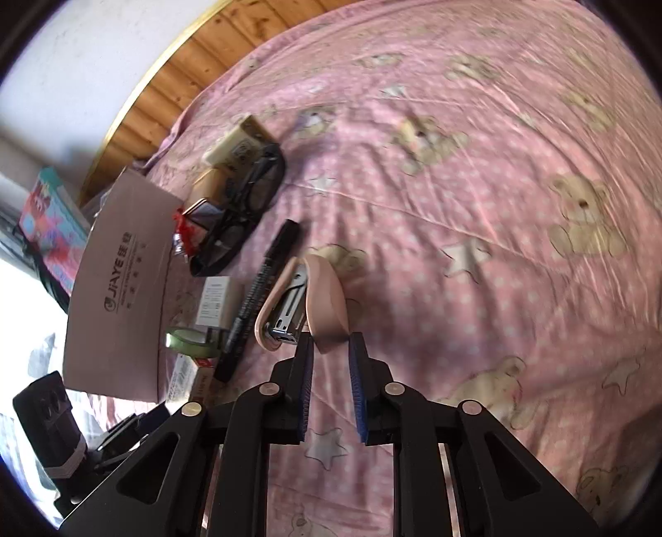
Prompt: Guess how far pixel [147, 372] is from the lens. Reply in plain English.
Response: The distance between the lens and pixel [147, 372] is 9.1 inches.

Prompt: is pixel [375, 126] nearer to camera compared to pixel [256, 332]
Reply YES or NO.
Response: NO

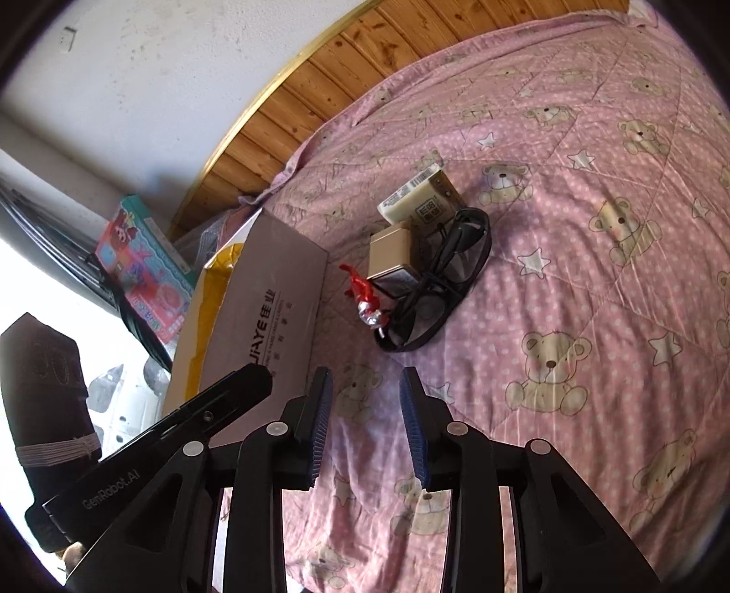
Prompt: Guess how far pixel [189, 254] is from the lens. Reply in plain English.
Response: The distance between the lens and pixel [189, 254] is 31.8 inches.

Prompt: is pixel [334, 465] nearer to camera compared to pixel [199, 408]
Reply YES or NO.
Response: NO

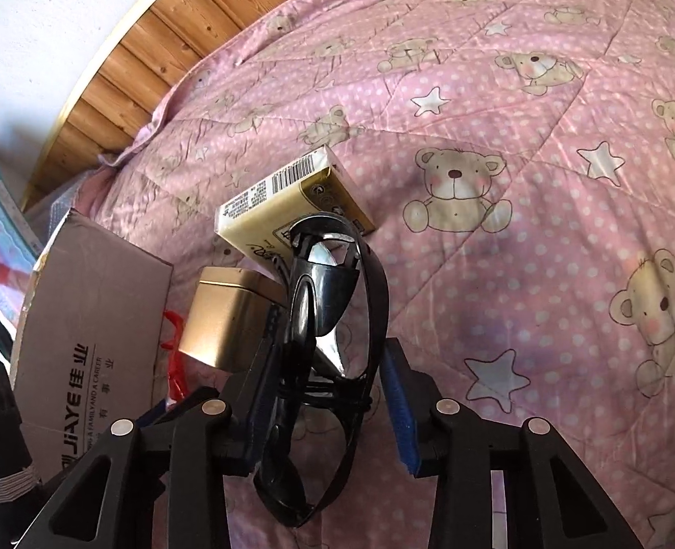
Prompt: Guess how far pixel [260, 385] is from the lens. Reply in plain English.
Response: The distance between the lens and pixel [260, 385] is 3.4 inches.

Prompt: is pixel [112, 51] nearer to camera compared to pixel [405, 116]
Reply YES or NO.
Response: NO

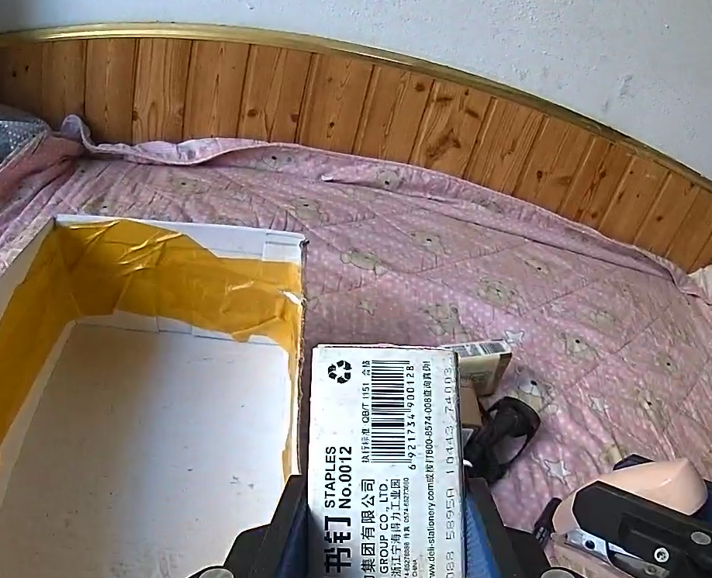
Prompt: Guess how far pixel [534, 306] is from the lens. Reply in plain English.
Response: The distance between the lens and pixel [534, 306] is 23.9 inches.

Prompt: is pixel [368, 128] nearer to camera compared to pixel [395, 457]
Reply YES or NO.
Response: NO

